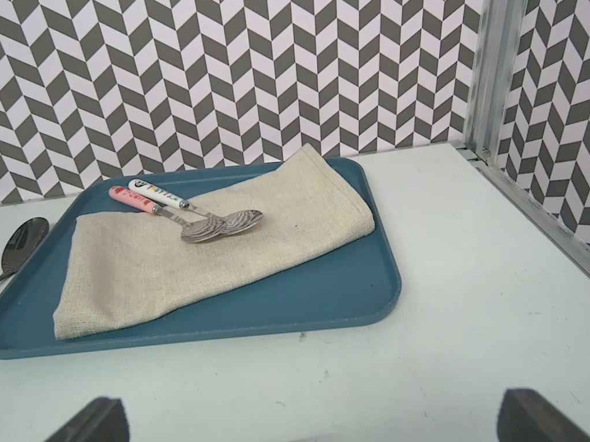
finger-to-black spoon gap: 13.9 inches.
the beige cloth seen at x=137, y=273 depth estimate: 12.0 inches.
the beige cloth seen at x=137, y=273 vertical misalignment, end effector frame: Down: 4.3 inches.
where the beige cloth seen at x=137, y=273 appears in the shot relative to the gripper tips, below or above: Above.
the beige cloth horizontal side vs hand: Left.
